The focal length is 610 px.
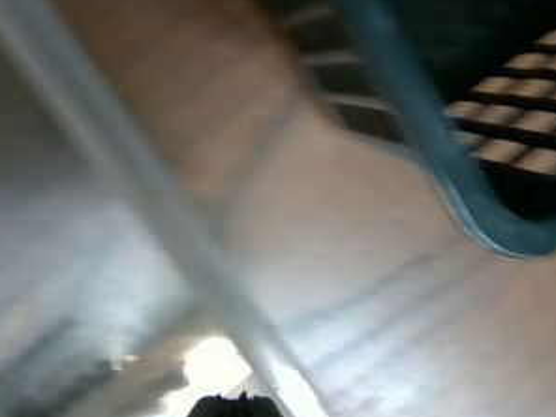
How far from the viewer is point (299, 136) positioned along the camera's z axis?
189 millimetres

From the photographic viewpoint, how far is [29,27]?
0.161 m

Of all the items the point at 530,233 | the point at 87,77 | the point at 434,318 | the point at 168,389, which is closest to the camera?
the point at 530,233

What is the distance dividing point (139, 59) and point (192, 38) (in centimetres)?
1.6

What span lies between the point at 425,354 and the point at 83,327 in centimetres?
11.5

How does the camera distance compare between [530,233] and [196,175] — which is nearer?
[530,233]

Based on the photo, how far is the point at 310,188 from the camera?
193 millimetres

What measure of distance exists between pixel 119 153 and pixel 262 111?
0.145 feet

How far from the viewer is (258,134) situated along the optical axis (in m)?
0.185

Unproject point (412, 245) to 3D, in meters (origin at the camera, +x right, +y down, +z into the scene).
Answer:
(0.044, 0.012, 0.206)

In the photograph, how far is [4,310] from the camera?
0.171 meters

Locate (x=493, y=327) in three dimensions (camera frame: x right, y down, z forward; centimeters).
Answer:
(7.5, 4.2, 22.1)

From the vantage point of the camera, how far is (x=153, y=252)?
181mm

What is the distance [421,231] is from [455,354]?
0.047 meters

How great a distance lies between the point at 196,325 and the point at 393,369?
7.1cm

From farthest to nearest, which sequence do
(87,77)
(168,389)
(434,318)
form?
(434,318) > (168,389) > (87,77)

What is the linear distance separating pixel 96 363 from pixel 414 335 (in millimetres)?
106

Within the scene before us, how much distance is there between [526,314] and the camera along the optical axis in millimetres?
224

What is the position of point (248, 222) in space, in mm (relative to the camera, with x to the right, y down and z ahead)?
(-9, 4, 189)

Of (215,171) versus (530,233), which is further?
(215,171)

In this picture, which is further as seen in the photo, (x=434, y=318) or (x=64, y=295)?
(x=434, y=318)

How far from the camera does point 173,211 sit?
18.1 centimetres

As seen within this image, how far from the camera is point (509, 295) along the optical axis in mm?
221
